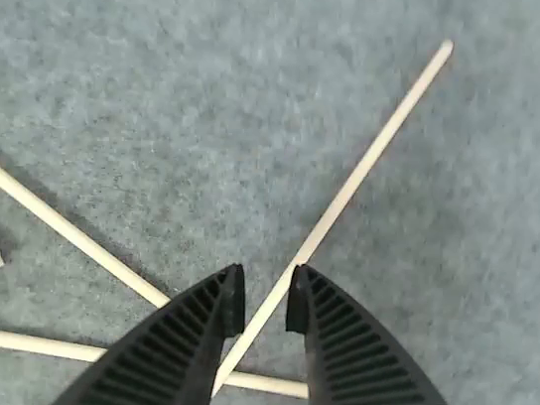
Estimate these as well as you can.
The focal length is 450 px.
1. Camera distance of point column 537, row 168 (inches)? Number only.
9.3
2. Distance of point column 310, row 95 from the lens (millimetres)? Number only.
213
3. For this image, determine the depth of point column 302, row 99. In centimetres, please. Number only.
21.2
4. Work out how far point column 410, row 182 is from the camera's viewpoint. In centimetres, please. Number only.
22.3
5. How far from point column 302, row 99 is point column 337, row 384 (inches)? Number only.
5.9
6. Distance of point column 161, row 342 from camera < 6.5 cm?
no
